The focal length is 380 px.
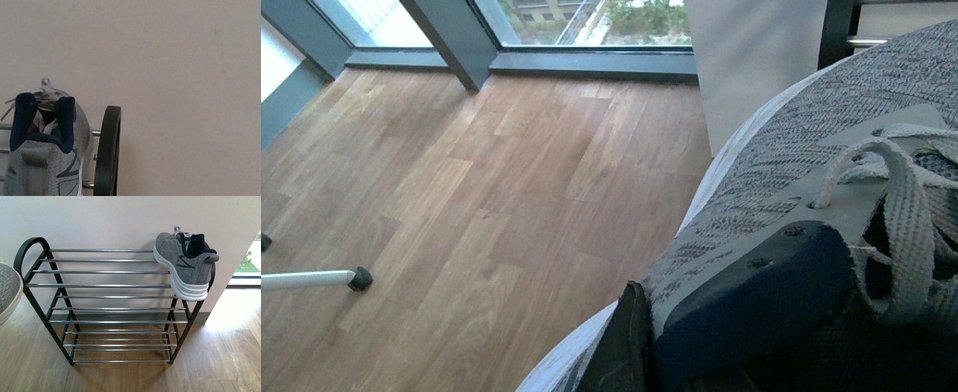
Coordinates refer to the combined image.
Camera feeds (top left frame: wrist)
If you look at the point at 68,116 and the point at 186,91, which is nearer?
the point at 68,116

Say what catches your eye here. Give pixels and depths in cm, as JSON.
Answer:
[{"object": "white wall", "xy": [63, 7], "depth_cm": 50.4}]

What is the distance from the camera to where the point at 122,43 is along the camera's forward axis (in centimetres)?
52.7

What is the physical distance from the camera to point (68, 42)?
0.525 meters

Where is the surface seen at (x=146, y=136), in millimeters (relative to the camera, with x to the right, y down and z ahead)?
(24, 60, 591)

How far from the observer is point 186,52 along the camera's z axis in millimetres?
533

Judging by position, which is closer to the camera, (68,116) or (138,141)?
(68,116)

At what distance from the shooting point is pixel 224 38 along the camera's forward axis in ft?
1.723

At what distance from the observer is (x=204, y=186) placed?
638 millimetres

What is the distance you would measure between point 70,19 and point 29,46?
7.0 cm

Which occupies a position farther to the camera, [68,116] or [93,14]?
[93,14]

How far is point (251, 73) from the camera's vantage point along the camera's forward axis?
0.547 meters

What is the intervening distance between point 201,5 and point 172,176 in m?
0.270

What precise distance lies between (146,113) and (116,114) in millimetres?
110

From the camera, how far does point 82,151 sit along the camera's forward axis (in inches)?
16.36

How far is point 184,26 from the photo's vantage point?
1.699 feet

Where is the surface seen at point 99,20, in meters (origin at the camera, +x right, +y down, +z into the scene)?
(-0.041, -0.100, 0.513)

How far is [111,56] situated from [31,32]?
0.369 ft
